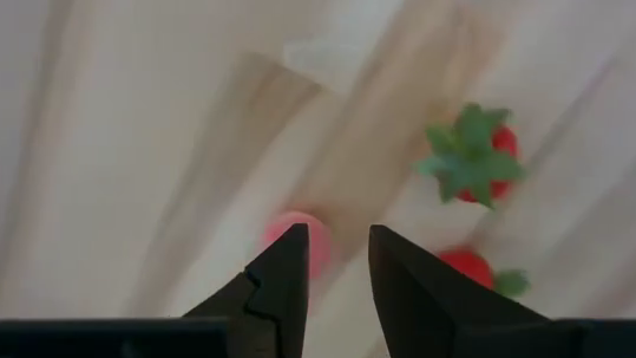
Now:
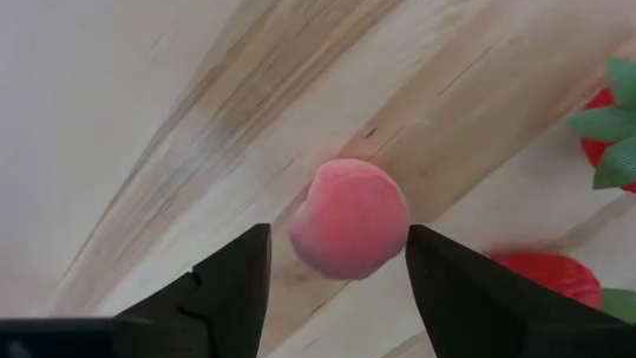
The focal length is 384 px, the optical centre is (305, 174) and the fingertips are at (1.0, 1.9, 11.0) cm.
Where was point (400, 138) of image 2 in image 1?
[320, 194]
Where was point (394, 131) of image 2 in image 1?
[315, 190]
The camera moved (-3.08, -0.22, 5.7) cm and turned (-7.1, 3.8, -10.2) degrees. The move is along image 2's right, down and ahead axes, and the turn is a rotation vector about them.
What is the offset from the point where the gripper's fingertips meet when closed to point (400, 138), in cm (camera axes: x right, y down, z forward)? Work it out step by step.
Match in image 1: (320, 194)
Lens distortion: small
Corrected for the turn = (320, 194) rotated by (7.1, -3.8, 10.2) degrees = (295, 147)
Disparity in x = 295 - 400 = -105 px
Pixels from centre = 295 - 305 = -10 px
Depth = (focal length · move right - pixels from centre · move ahead) / disparity = (384 · (-3.08) - (-10) · 5.7) / (-105) = (-1182.72 - (-57)) / (-105) = -1125.72 / (-105) = 10.7 cm
Right of the camera = (x - centre x) · depth / focal length = (400 - 305) · 10.7 / 384 = 2.6 cm
Down from the camera = (y - centre y) · depth / focal length = (138 - 174) · 10.7 / 384 = -1.0 cm
From the fingertips = (right, down, depth) - fingertips = (2.6, -1.0, 10.7) - (1.0, 1.9, 11.0) = (1.6, -2.9, -0.3) cm
Between the fingers? no
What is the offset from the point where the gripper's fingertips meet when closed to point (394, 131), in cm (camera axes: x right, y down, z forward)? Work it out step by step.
Match in image 1: (315, 190)
Lens distortion: small
Corrected for the turn = (315, 190) rotated by (7.1, -3.8, 10.2) degrees = (291, 142)
Disparity in x = 291 - 394 = -103 px
Pixels from centre = 291 - 305 = -14 px
Depth = (focal length · move right - pixels from centre · move ahead) / disparity = (384 · (-3.08) - (-14) · 5.7) / (-103) = (-1182.72 - (-79.8)) / (-103) = -1102.92 / (-103) = 10.7 cm
Right of the camera = (x - centre x) · depth / focal length = (394 - 305) · 10.7 / 384 = 2.5 cm
Down from the camera = (y - centre y) · depth / focal length = (131 - 174) · 10.7 / 384 = -1.2 cm
From the fingertips = (right, down, depth) - fingertips = (2.5, -1.2, 10.7) - (1.0, 1.9, 11.0) = (1.5, -3.1, -0.3) cm
Between the fingers? no
